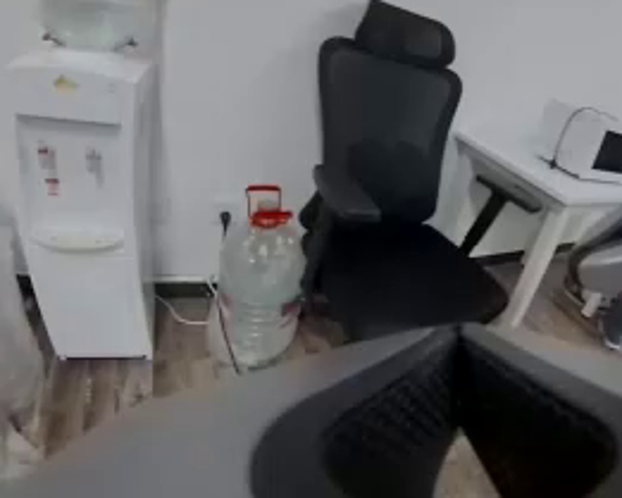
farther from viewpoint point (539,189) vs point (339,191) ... point (539,189)
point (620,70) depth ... 127.3cm
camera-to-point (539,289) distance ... 168.7cm
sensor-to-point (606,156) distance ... 99.0cm
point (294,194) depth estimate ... 132.4cm
